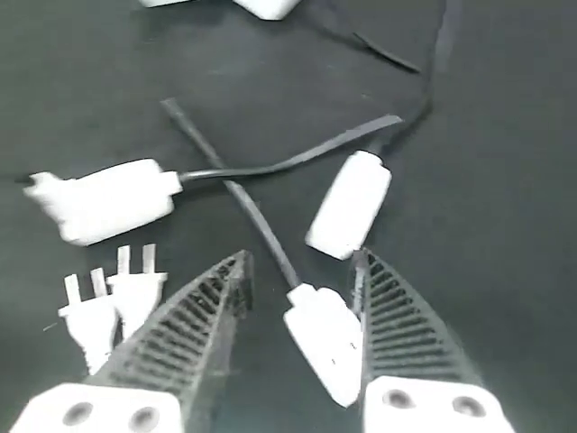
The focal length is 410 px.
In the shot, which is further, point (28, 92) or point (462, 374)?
point (28, 92)

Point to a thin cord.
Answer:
(266, 238)

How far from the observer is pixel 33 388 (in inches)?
7.80

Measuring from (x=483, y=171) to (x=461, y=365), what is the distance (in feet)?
0.589

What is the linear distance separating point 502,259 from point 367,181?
9.1 cm

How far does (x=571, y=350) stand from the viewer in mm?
217

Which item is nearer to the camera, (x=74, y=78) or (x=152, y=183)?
(x=152, y=183)

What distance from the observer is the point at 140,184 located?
0.688 ft

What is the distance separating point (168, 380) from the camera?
84 millimetres

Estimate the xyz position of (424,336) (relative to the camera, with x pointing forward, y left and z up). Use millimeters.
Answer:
(95, -32, -29)

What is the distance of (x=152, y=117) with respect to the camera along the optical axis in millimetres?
235

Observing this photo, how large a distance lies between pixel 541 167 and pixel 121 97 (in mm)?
248

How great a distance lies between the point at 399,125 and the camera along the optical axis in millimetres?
243

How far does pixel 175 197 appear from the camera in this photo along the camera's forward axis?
225 millimetres

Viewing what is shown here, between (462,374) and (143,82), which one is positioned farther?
(143,82)

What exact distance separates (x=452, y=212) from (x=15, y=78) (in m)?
0.260

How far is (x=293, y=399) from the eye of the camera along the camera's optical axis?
0.669ft

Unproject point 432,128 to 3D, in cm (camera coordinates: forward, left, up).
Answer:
(24.3, -8.8, 4.9)
